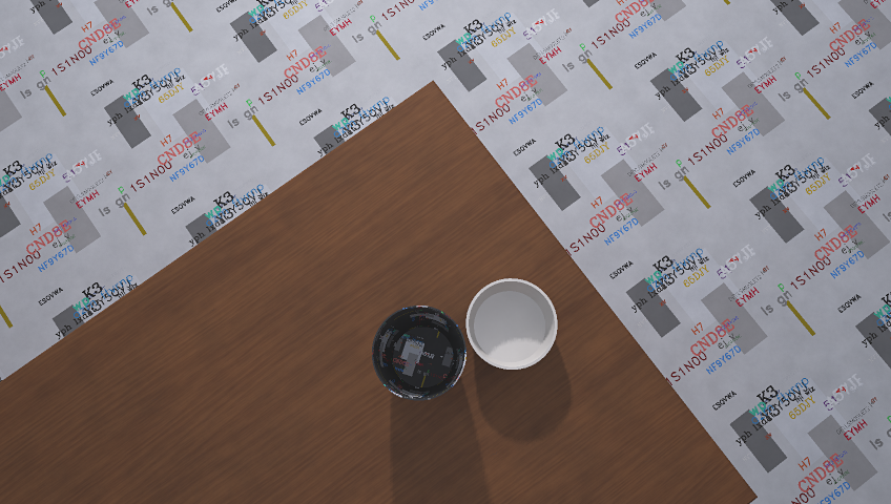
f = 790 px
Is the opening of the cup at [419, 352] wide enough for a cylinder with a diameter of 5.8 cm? yep
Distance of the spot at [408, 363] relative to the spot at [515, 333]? 11.0 cm
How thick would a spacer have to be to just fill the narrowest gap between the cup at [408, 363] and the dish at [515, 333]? 0.9 cm
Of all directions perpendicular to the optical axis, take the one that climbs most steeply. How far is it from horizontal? 11°
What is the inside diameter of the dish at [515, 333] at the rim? 8.2 cm
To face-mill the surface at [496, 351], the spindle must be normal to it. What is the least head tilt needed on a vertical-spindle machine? 1°
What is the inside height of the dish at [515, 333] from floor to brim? 3.0 cm
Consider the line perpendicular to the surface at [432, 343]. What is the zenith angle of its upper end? 0°
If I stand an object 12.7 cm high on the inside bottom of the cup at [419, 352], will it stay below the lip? nope
